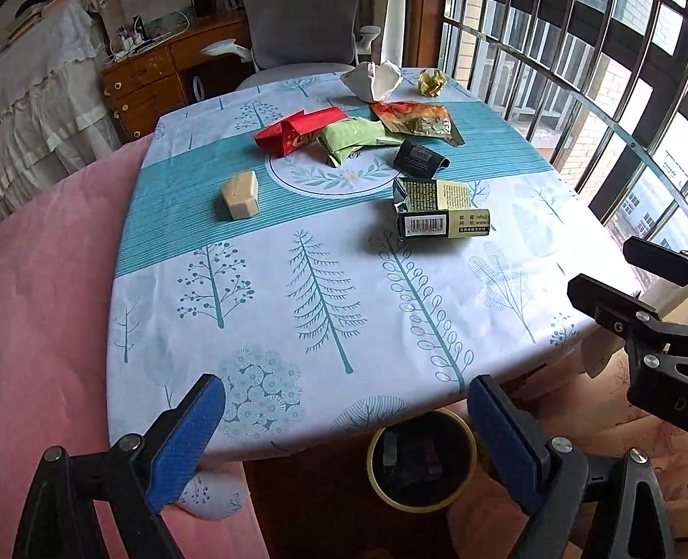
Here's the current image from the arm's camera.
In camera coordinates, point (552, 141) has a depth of 1.645 m.
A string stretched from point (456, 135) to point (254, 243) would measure 0.337 m.
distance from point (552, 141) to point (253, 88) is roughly 2.031 m
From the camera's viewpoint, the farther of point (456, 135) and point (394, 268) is point (456, 135).
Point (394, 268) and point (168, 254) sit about 0.258 m from each other.
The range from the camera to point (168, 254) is 0.327 m.
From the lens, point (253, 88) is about 0.558 m away.
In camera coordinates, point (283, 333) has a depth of 0.273 m.
